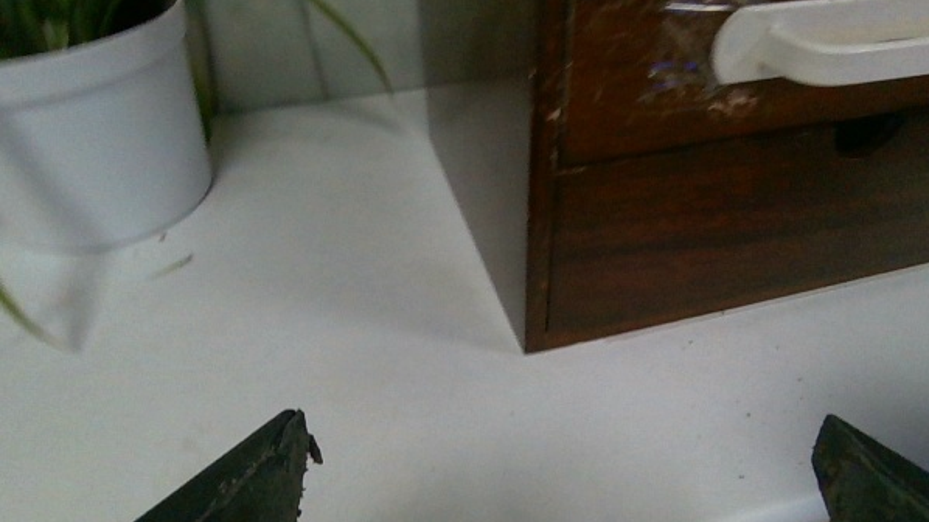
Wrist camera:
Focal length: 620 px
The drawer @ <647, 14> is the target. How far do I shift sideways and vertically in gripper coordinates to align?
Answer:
Right 4.5 centimeters, then up 5.1 centimeters
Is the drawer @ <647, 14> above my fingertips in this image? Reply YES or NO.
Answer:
YES
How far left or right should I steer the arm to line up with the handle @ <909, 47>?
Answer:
Right 13.9 centimeters
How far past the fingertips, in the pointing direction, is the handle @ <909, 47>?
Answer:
16.2 centimeters
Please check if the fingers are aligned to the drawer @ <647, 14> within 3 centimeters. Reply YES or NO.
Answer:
NO
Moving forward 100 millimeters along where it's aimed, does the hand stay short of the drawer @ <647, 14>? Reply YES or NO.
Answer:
YES
